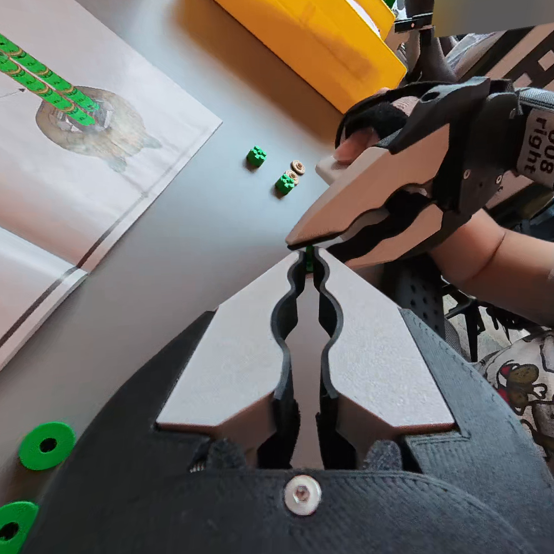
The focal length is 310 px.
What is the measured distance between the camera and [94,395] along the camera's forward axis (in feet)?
0.519

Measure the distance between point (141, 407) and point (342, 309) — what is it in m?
0.058

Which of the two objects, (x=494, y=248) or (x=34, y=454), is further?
(x=494, y=248)

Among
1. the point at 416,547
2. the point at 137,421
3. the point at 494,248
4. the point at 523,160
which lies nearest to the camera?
the point at 416,547

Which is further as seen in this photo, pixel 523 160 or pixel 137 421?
pixel 523 160

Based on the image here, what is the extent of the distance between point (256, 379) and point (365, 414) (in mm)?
27

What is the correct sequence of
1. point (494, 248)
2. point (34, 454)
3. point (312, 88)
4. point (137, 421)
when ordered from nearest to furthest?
point (137, 421), point (34, 454), point (494, 248), point (312, 88)

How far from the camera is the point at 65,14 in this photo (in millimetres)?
251

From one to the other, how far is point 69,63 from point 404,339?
285 mm

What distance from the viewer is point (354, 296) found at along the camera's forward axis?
99 mm

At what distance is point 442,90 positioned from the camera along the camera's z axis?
0.144 meters

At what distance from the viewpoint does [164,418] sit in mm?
69

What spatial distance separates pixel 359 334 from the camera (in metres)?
0.084

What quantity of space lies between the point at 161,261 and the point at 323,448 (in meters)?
0.163

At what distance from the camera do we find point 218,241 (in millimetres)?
237

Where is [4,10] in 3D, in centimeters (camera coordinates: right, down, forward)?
(-17.3, -17.2, 22.4)

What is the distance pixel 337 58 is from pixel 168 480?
481mm

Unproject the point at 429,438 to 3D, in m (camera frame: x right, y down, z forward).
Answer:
(0.031, 0.033, 0.059)

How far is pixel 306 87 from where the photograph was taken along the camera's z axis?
0.435m

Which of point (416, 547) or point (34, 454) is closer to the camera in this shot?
point (416, 547)

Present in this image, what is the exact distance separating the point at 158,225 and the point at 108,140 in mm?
68

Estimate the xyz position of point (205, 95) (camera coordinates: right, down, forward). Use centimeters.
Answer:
(-6.4, -17.0, 30.2)

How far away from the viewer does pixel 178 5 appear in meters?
0.341
